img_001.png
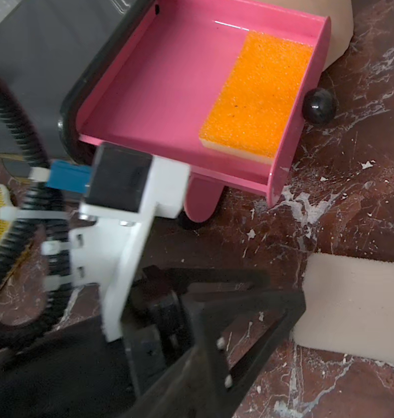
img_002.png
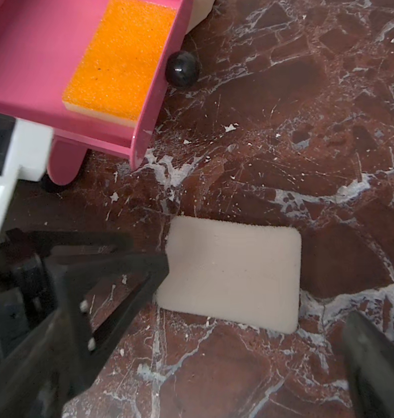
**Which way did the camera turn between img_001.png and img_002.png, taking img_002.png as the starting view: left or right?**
Left.

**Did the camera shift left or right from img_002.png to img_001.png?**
Left.

